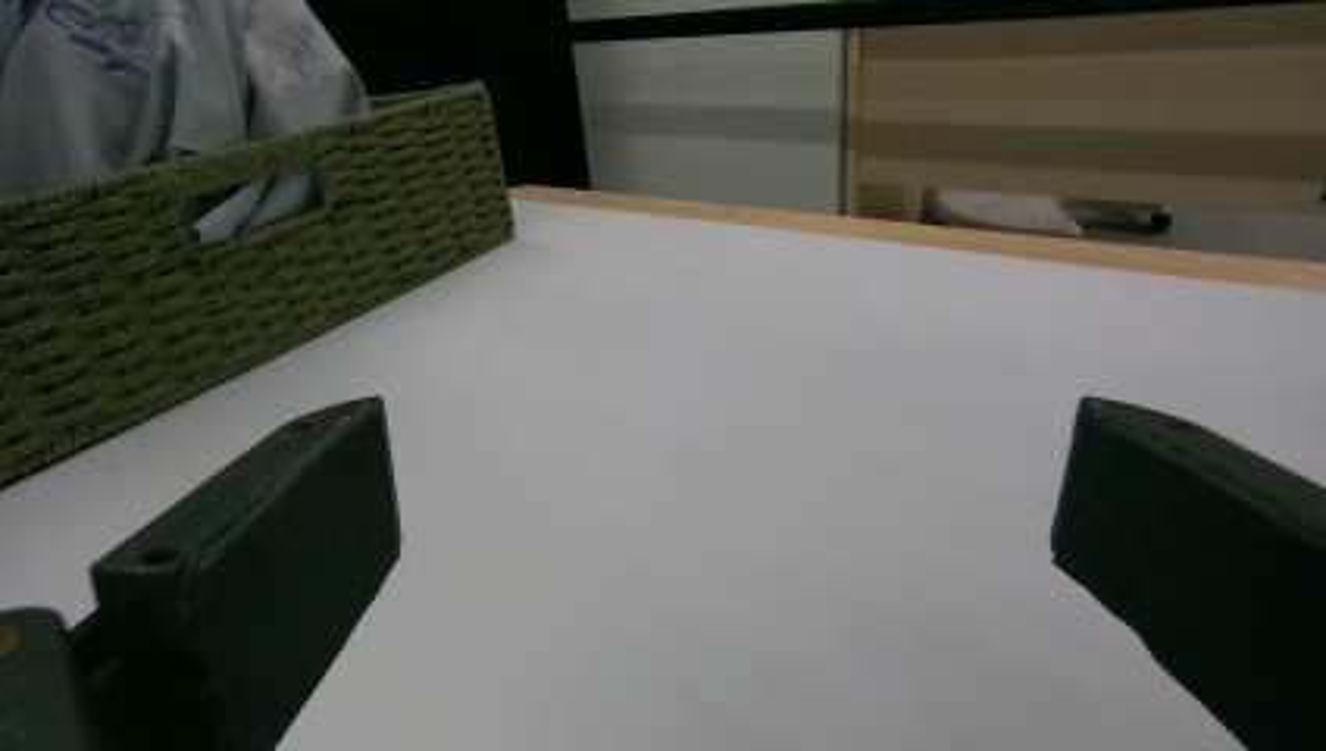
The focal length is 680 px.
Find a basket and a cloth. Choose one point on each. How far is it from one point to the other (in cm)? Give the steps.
Basket: pixel (145, 314), depth ≈ 35.9 cm
Cloth: pixel (145, 82), depth ≈ 36.9 cm
Difference in the image plane ≈ 12.8 cm
Depth difference = 36.9 - 35.9 = 1.0 cm
Straight-line distance = √(difference in the image plane² + depth difference²) = √(12.8² + 1.0²) = 12.8 cm
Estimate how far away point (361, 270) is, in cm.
44.9
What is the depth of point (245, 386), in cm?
38.8
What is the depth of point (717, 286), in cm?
43.1
